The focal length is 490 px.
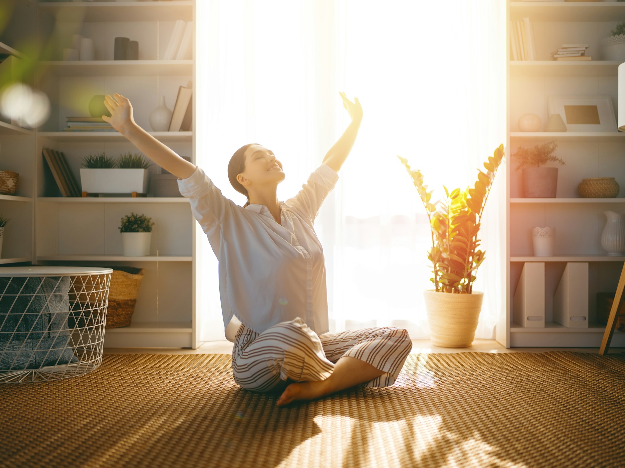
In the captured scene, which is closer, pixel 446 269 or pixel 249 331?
pixel 249 331

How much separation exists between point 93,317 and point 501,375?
1992mm

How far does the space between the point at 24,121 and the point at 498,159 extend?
2.51 metres

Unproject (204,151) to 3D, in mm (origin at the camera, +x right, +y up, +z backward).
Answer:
(-623, 474, -2841)

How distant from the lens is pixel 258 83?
9.38ft

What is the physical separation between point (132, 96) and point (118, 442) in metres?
2.20

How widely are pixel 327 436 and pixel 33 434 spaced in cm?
83

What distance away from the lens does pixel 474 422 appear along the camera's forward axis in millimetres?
1482

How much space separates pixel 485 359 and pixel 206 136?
6.31 feet

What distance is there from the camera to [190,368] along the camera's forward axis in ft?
7.23

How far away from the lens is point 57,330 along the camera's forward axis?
6.67 feet

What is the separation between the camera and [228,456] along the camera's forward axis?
1244mm

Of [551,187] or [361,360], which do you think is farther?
[551,187]

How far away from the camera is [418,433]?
139cm

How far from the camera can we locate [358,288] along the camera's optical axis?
9.39ft

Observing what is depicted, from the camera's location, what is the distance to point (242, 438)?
1364 millimetres

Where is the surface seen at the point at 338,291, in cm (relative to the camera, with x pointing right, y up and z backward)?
(15, -33, -282)

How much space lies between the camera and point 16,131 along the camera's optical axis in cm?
258

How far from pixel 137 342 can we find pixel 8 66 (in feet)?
5.17

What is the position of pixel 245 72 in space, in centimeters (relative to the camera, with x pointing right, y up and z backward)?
(-39, 93, -284)
